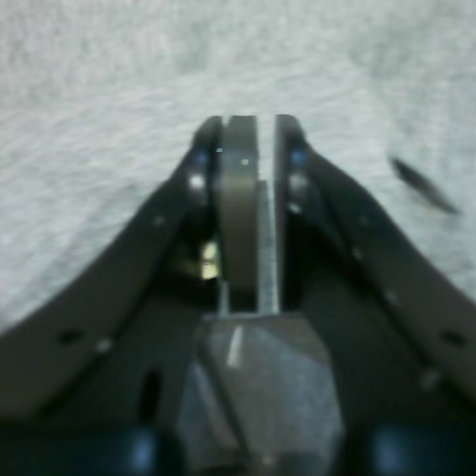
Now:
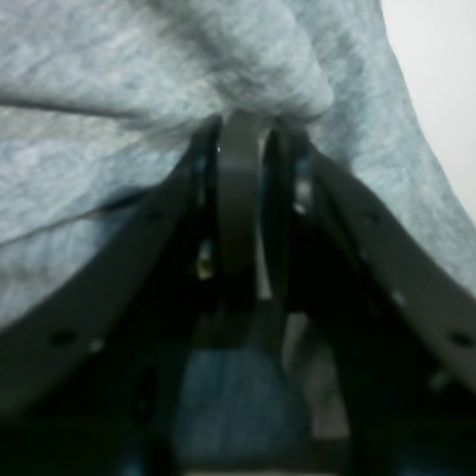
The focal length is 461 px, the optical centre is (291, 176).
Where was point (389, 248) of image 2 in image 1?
on the gripper
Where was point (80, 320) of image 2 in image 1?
on the gripper
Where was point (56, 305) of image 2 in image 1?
on the gripper
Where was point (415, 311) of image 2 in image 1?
on the gripper
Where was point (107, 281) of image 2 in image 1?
on the gripper
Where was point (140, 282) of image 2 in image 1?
on the gripper
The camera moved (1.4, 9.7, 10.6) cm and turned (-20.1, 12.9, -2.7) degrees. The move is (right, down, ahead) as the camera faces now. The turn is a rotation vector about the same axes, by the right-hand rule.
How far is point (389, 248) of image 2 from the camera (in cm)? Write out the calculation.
In image 1: it moves with the camera, so can't triangulate
Depth by eye ≈ 7.5 cm
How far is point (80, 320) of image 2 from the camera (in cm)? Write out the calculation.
In image 1: it moves with the camera, so can't triangulate
Depth by eye ≈ 6.0 cm
